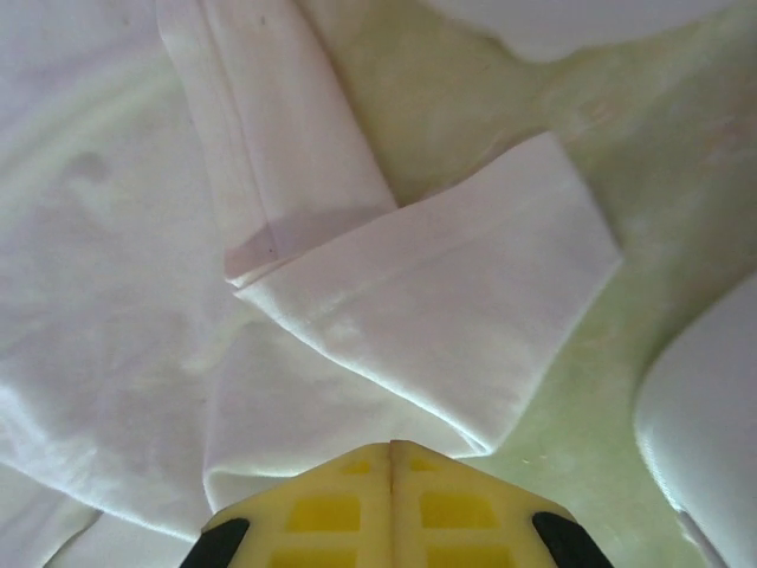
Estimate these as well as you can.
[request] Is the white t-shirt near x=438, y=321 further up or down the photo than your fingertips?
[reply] up
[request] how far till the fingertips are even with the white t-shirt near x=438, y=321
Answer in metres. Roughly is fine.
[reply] 0.08
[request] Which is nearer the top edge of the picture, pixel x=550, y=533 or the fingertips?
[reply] the fingertips
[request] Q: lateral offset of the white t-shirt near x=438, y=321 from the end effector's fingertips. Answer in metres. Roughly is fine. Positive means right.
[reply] +0.02
